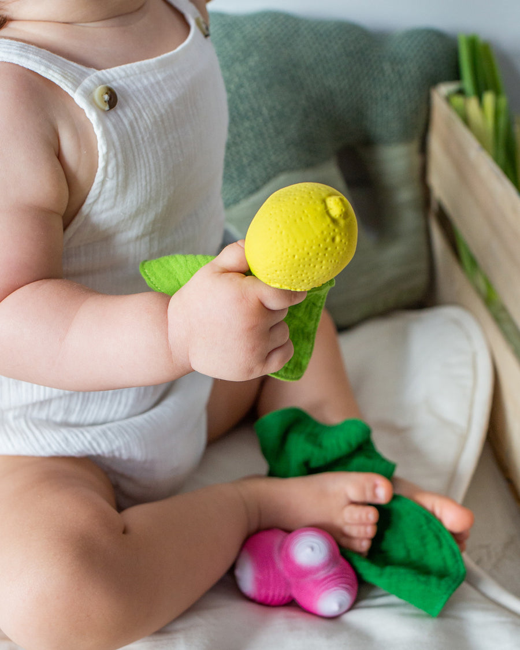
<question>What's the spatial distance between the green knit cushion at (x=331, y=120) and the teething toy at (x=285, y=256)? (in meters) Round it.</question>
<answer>0.56 meters</answer>
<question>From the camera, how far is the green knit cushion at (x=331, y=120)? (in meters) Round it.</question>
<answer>1.06 meters</answer>
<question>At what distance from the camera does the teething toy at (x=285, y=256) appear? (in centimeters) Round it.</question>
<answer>54 centimeters</answer>
